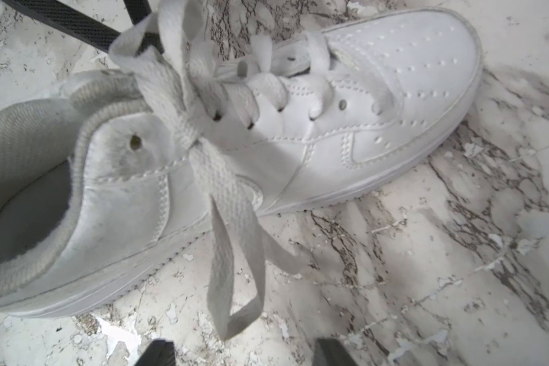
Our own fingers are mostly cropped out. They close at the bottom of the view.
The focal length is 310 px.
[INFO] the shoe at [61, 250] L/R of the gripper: Left
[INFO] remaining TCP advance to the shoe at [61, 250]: 0.018 m
